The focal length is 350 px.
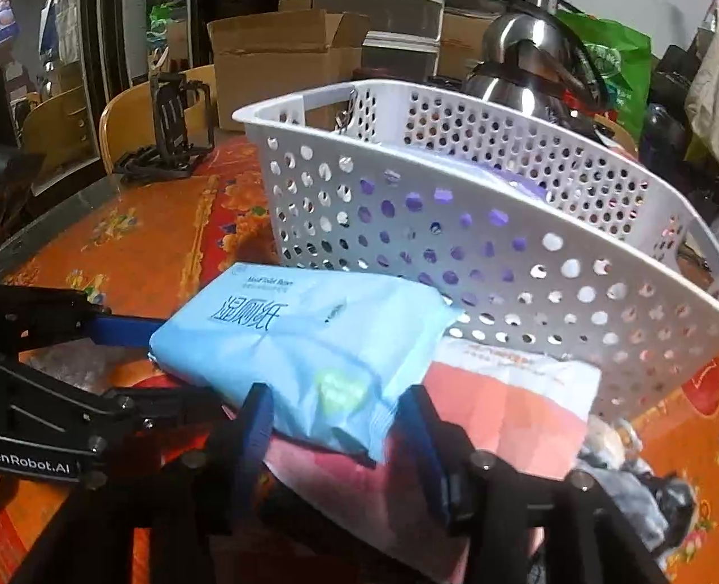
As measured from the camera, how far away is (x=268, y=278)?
0.551ft

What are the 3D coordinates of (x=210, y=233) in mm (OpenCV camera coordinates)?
(-135, -54, 291)

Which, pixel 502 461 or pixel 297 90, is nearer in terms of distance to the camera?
pixel 502 461

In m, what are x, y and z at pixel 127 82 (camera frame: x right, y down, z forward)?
(-0.550, -0.518, 0.583)

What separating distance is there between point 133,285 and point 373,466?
233mm

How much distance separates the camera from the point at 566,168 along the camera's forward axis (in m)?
0.254

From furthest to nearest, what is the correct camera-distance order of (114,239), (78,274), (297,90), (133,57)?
1. (133,57)
2. (297,90)
3. (114,239)
4. (78,274)

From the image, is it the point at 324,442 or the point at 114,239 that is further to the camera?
the point at 114,239

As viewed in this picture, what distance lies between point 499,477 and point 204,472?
7.1 centimetres

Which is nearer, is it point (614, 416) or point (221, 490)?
point (221, 490)

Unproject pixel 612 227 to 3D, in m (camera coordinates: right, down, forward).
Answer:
(0.232, -0.060, 0.251)

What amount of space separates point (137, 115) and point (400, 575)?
66.1 cm

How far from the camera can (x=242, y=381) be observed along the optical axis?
12.8cm

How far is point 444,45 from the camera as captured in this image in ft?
2.465

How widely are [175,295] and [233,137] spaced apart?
1.160 feet

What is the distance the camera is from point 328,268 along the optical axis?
196 mm

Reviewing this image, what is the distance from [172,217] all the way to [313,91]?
0.193m

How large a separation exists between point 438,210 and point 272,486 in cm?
13.3

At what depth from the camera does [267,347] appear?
13.3 centimetres

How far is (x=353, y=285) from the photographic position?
151 millimetres

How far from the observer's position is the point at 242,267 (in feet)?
0.598

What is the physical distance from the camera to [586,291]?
11.6 cm

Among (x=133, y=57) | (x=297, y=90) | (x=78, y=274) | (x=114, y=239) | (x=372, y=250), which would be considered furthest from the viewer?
(x=133, y=57)
